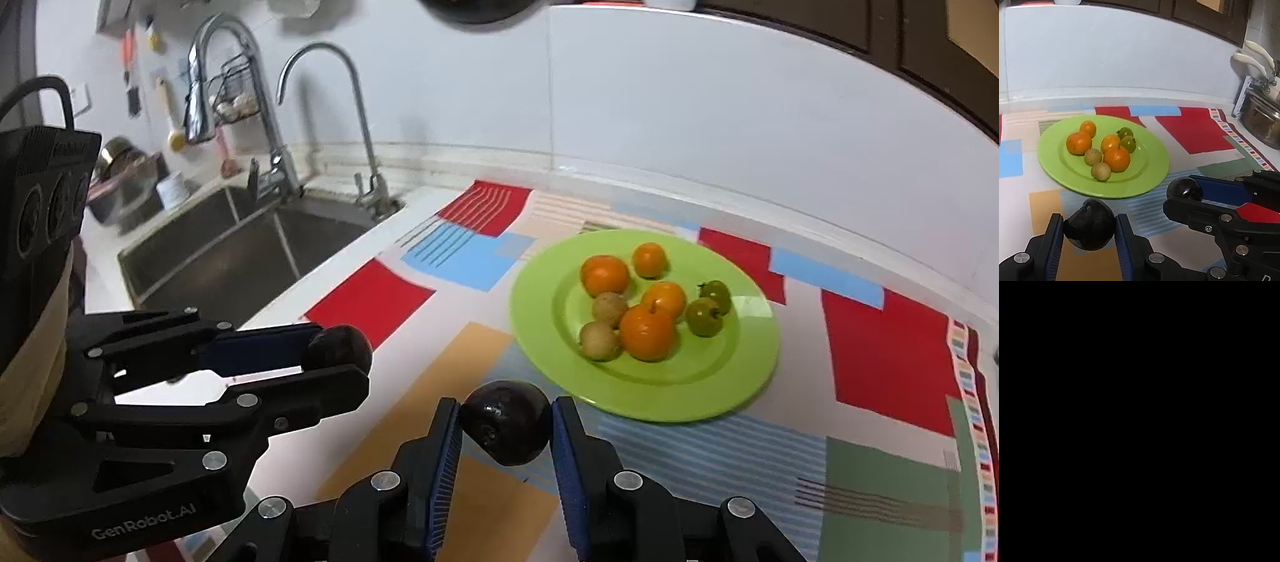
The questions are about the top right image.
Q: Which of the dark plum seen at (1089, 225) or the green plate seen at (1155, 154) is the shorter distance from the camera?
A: dark plum
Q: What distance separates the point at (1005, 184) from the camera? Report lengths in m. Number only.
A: 0.239
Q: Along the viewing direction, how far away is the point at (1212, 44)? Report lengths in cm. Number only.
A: 53.4
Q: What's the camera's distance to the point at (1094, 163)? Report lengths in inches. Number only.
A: 11.9
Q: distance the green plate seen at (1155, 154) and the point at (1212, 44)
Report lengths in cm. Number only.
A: 40.2
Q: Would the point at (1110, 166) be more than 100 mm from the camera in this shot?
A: Yes.
